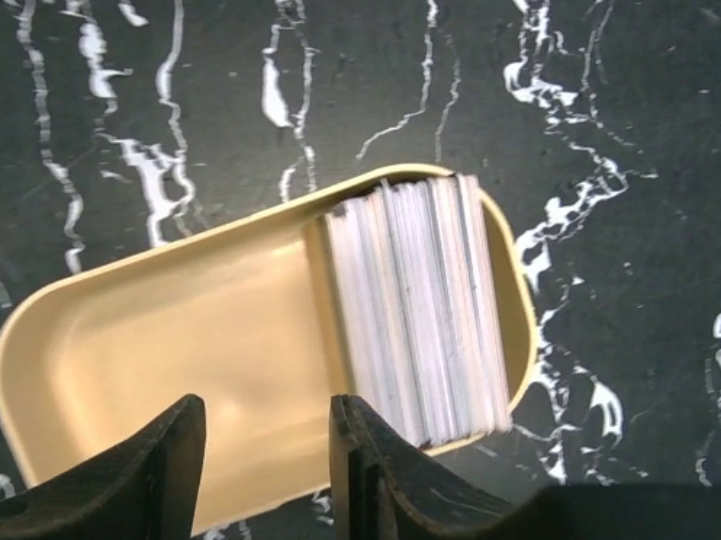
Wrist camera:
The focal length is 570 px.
- How far does the shallow tan tray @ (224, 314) sit from the gripper fingertips? Answer in centimeters. A rough figure will do. Just the number.
= 9
